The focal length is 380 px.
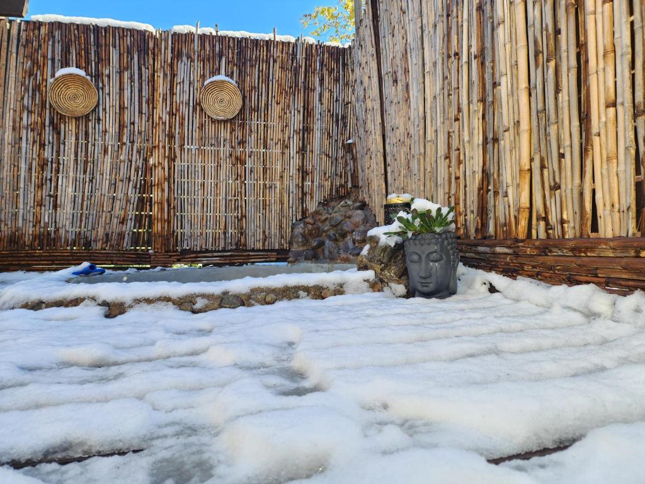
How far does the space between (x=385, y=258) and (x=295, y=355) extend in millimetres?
1331

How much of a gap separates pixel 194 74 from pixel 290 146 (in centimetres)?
158

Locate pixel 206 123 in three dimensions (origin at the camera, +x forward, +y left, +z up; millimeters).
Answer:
(5238, 1596, 1622)

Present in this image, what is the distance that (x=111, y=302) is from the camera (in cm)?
211

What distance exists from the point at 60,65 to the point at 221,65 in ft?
6.65

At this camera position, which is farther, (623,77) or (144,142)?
(144,142)

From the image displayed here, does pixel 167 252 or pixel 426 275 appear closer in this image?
pixel 426 275

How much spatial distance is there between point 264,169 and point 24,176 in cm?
301

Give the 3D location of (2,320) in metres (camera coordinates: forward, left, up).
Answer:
(1.81, 1.51, -0.37)

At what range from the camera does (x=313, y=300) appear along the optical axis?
7.61ft

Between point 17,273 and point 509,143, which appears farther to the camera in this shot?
point 17,273

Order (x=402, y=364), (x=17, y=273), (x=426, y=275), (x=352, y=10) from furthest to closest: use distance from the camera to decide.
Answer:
(x=352, y=10) > (x=17, y=273) > (x=426, y=275) > (x=402, y=364)

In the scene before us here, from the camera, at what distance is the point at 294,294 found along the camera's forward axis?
93.1 inches

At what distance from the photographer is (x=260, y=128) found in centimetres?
538

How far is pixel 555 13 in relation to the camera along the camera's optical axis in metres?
1.87

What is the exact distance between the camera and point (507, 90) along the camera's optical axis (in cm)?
217

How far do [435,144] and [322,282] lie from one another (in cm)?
148

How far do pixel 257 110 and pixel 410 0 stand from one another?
2650 millimetres

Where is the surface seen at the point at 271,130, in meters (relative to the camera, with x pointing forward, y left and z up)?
(5.41, 0.72, 1.58)

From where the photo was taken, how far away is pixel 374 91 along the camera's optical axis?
4.56m

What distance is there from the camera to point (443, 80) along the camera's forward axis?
113 inches

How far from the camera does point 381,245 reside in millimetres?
2496

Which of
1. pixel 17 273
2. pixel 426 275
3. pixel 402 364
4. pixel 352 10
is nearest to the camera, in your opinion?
pixel 402 364
